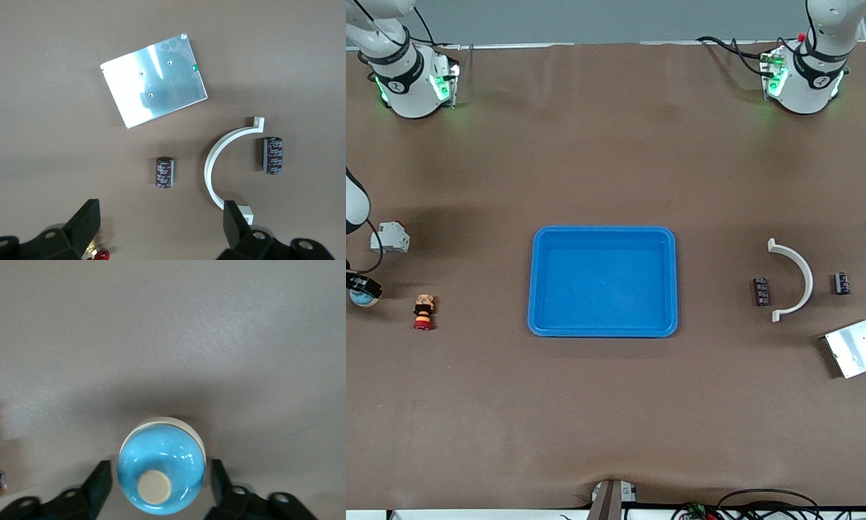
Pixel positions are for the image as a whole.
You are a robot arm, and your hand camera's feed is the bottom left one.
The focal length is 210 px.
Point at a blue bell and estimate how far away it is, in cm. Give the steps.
Location: (161, 465)
Opposite edges: (118, 458), (204, 472)
Apparent size = √((204 - 118)² + (472 - 458)²) = 87 px
Physical size ≈ 5.5 cm
Distance from the camera = focal length × physical size / apparent size = 210 × 5.5 / 87 = 13.3 cm
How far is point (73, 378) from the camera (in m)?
0.16
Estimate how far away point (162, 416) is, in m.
0.16
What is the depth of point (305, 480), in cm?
15.3
